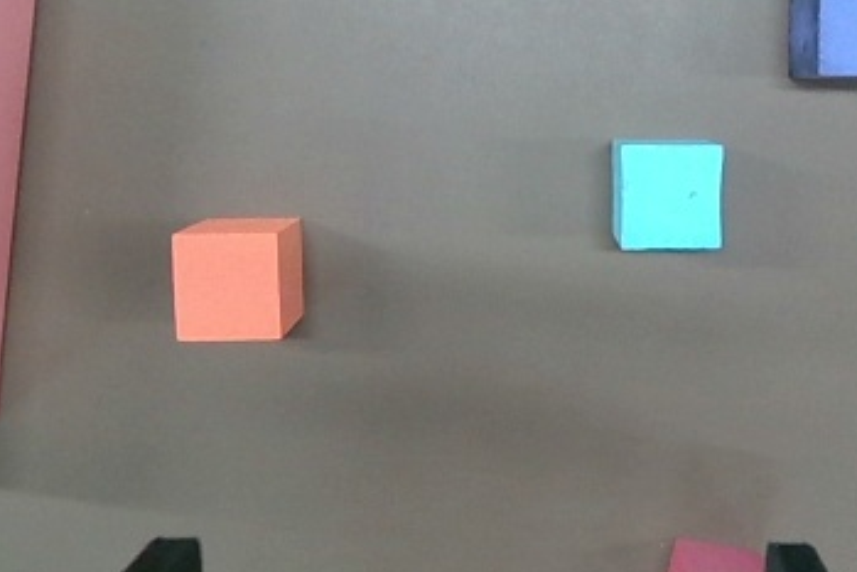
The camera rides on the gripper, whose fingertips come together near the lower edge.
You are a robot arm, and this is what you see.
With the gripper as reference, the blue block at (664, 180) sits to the right.
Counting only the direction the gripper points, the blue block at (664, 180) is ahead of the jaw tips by 15 inches.
